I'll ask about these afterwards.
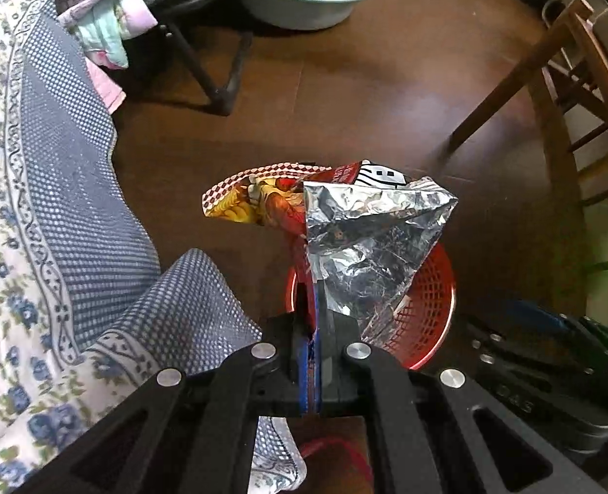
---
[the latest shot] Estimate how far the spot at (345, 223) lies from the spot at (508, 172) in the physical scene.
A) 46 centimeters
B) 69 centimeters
B) 69 centimeters
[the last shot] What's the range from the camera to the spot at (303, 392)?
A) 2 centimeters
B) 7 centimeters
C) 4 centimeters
B) 7 centimeters
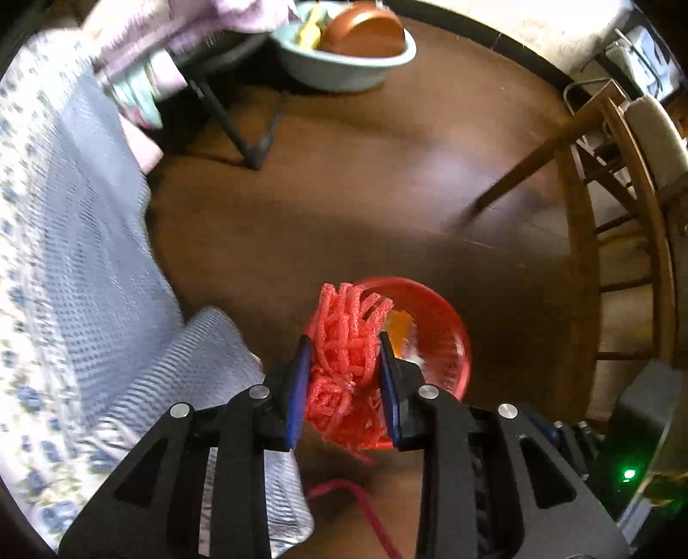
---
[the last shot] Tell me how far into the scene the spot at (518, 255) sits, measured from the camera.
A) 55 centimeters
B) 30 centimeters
A) 55 centimeters
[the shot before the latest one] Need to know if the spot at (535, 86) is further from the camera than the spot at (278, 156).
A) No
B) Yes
B) Yes
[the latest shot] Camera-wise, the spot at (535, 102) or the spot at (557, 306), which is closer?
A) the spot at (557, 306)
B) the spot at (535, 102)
A) the spot at (557, 306)
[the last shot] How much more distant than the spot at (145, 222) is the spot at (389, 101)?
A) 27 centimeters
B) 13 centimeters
B) 13 centimeters
